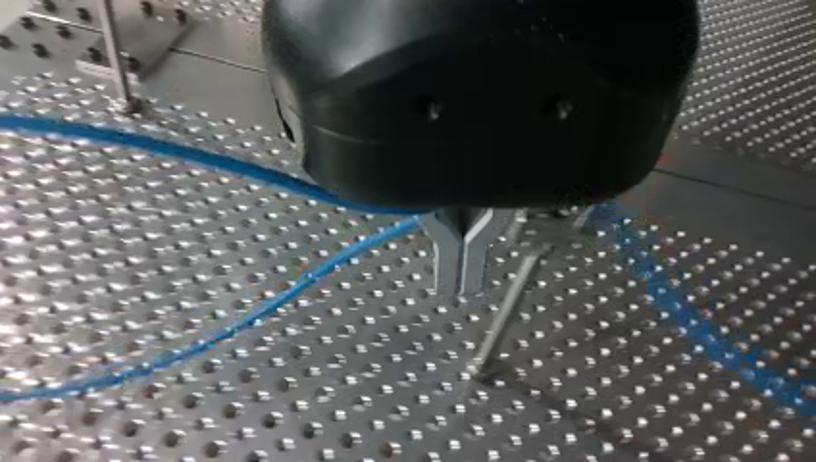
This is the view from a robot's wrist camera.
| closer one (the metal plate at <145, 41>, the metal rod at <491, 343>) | The metal rod |
